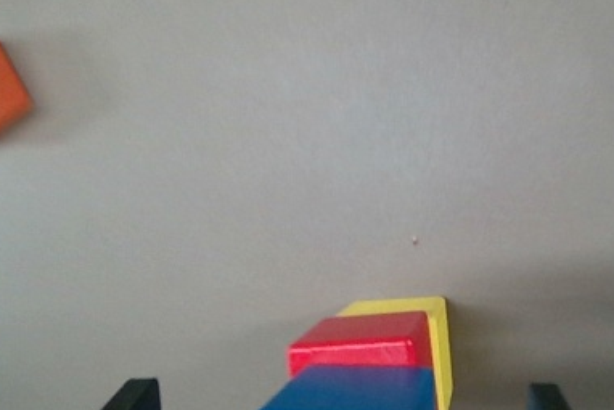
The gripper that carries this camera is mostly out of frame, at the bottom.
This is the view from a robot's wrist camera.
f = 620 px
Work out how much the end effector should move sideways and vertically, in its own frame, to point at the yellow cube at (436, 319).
Right 3.3 centimeters, down 2.2 centimeters.
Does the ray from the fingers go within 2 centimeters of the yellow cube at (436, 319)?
No.
